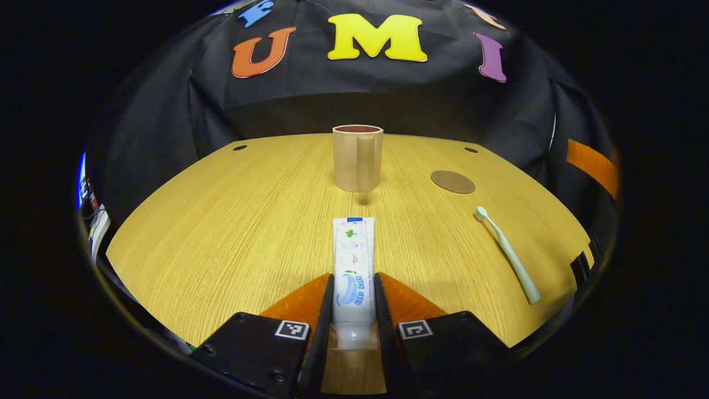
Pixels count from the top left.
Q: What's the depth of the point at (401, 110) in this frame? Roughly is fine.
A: 53 centimeters.
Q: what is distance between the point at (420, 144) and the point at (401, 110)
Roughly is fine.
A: 16 centimeters.
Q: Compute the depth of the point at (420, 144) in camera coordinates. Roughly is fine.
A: 50 centimeters.
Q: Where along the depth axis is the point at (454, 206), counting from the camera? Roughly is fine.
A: 24 centimeters.
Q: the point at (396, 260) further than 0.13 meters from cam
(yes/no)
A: Yes.
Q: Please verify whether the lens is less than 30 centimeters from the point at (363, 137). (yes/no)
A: Yes.
